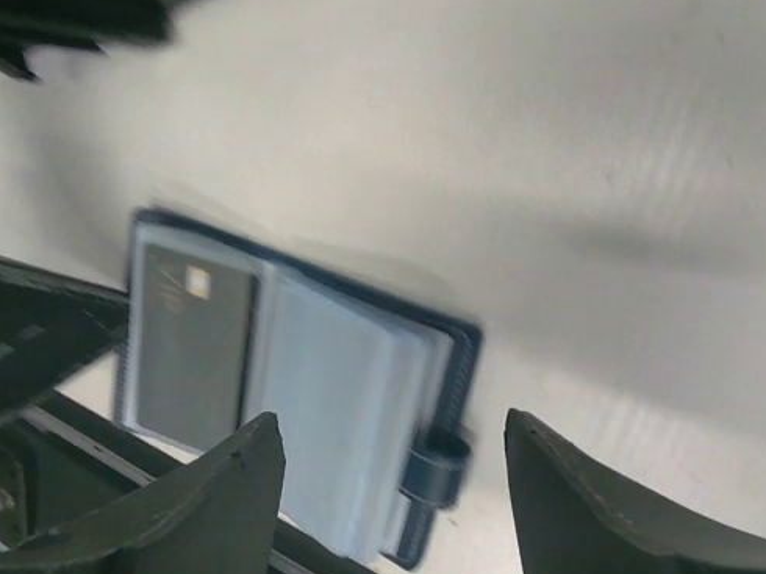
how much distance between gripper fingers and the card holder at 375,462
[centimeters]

9.0 centimeters

